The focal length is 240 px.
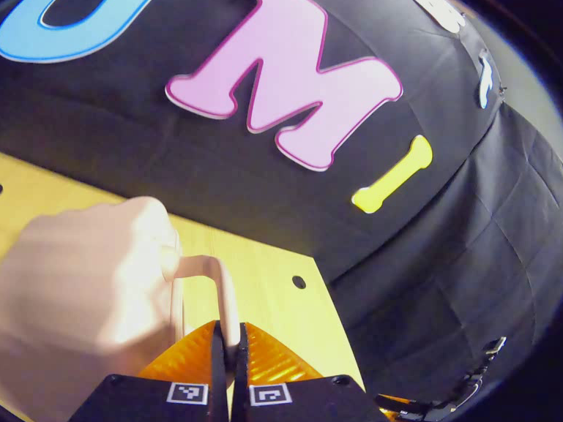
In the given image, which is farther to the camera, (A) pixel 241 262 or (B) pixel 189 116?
(A) pixel 241 262

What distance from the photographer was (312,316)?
0.584 m

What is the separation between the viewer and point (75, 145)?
0.327 metres

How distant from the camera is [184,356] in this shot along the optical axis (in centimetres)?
7.9

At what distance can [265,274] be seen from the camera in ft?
2.017

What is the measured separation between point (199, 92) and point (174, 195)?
0.295 m

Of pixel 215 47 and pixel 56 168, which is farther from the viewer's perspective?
pixel 56 168

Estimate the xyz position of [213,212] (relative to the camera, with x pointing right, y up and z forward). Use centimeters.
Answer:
(-17.5, -0.4, 58.5)

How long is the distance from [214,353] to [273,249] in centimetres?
65.0

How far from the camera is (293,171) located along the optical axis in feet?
1.702

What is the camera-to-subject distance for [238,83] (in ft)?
1.080

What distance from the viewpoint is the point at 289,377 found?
71mm

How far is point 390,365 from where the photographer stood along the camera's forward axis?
2.359 ft

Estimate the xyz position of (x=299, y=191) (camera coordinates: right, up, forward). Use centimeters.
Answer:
(4.6, 5.3, 57.5)

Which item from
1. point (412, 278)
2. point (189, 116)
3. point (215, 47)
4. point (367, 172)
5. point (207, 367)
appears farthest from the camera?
point (412, 278)

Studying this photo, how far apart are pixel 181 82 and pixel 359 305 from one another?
1.031 metres

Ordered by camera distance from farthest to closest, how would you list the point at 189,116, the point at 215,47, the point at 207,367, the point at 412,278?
the point at 412,278 > the point at 189,116 > the point at 215,47 > the point at 207,367

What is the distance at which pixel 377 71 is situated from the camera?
378mm

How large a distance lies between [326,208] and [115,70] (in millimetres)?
594

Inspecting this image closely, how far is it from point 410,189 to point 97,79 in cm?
85.6

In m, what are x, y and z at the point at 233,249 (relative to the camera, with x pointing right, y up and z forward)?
(-0.128, -0.121, 0.622)

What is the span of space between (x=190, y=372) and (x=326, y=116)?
1.556ft

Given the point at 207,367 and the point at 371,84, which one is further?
the point at 371,84
